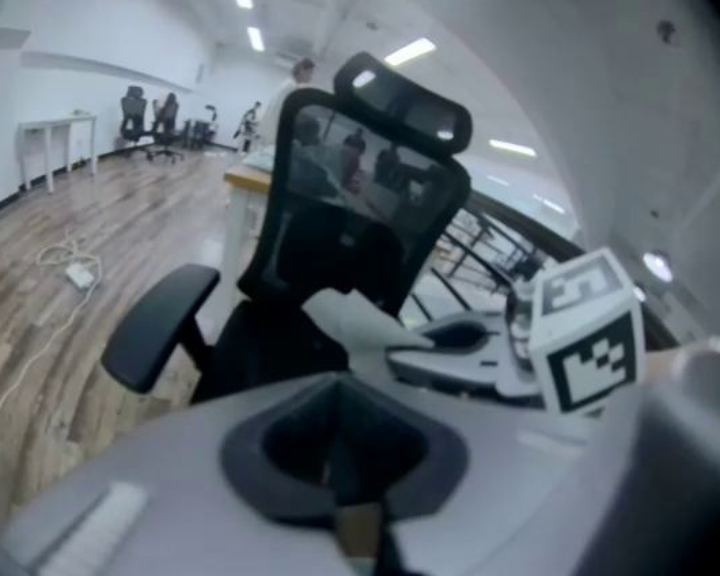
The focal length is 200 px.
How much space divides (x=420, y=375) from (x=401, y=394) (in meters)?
0.094

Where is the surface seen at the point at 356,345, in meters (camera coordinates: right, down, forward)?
(-0.003, 0.059, 0.207)

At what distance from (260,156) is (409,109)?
509mm

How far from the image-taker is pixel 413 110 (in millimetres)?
395

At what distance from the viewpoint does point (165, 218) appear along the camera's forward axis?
119.9 centimetres

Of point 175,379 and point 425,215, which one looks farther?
point 175,379

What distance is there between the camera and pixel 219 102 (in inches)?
122.76

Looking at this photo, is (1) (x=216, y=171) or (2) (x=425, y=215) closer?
(2) (x=425, y=215)

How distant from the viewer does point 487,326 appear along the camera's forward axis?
0.163 m

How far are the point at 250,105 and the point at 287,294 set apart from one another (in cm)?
586.9

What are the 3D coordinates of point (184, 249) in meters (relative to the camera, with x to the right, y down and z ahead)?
(-1.193, -0.252, 1.080)

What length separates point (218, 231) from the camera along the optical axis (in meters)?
1.406

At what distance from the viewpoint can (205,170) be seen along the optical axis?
238.5 centimetres

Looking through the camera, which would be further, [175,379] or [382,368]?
[175,379]

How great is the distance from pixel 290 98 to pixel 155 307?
1.594 ft

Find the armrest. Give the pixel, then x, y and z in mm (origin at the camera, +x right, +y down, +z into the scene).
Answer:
[158,326], at (-247, 53, 182)

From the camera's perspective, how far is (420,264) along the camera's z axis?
56.2cm

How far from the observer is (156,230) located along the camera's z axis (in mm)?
1059
